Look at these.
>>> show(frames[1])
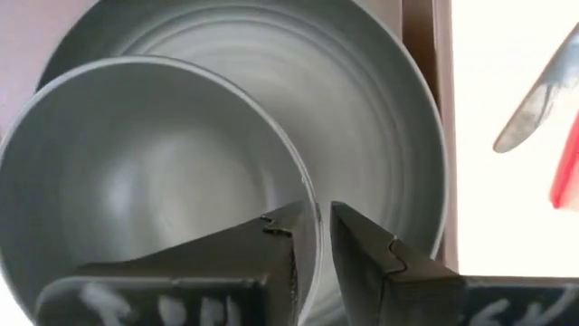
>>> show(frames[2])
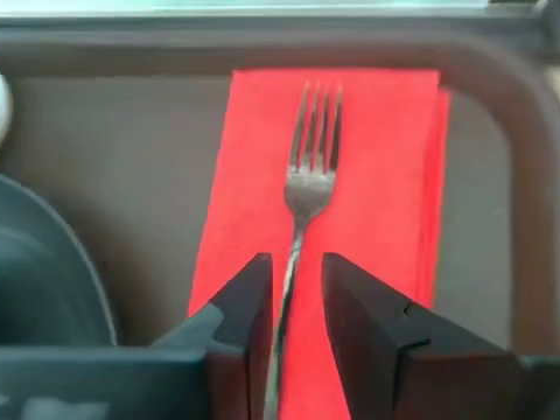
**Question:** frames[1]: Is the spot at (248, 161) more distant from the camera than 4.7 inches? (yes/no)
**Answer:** yes

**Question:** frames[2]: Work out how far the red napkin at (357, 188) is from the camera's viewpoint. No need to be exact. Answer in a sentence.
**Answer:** It's roughly 7 inches from the lens.

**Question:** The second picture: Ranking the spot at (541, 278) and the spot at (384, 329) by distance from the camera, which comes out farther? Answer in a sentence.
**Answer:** My answer is the spot at (541, 278).

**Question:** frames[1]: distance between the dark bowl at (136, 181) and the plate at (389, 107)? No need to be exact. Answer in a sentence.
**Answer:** That's roughly 6 inches.

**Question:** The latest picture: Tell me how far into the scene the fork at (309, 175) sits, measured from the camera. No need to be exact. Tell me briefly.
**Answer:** Estimated at 8 inches.

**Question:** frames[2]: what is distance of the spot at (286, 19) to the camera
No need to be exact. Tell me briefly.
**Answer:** 8 inches or so.

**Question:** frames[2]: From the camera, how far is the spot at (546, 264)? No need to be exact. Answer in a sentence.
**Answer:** It's about 6 inches away.

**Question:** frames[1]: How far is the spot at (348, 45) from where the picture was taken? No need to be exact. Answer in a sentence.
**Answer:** I'd estimate 7 inches.

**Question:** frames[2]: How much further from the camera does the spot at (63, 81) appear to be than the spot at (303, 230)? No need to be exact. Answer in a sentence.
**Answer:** Depth difference is 2 inches.

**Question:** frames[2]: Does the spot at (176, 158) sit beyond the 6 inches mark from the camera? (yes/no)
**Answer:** yes

